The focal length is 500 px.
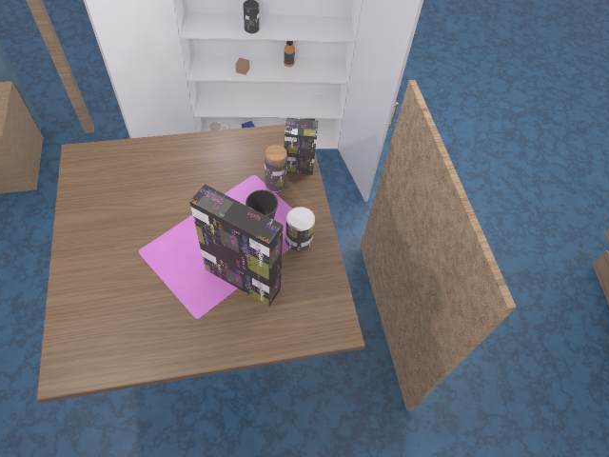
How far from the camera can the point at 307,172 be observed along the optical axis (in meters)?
1.49

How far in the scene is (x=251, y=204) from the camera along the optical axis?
4.506 feet

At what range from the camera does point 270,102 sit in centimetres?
259.0

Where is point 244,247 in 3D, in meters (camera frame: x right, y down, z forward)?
(-0.131, 0.040, 1.075)

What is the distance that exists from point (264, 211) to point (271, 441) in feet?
3.30

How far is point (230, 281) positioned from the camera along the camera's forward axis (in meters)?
1.27

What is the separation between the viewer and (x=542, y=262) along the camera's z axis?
7.978ft

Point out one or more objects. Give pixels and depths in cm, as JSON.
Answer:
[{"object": "cup", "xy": [263, 202], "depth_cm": 139.1}, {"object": "box", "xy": [301, 145], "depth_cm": 139.3}, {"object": "can", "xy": [300, 228], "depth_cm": 126.0}]

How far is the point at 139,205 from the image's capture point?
4.611ft

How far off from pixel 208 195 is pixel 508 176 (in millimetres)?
2134

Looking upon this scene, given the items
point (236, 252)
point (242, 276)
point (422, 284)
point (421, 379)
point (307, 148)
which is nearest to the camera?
point (236, 252)

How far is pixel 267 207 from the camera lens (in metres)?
1.40

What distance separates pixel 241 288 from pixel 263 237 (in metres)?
0.30

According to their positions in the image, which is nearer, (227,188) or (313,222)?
(313,222)

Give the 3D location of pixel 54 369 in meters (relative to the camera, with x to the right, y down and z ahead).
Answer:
(-0.573, 0.324, 1.145)

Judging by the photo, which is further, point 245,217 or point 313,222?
point 313,222

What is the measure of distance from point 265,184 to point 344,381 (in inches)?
40.05

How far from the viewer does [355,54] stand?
2.21 m
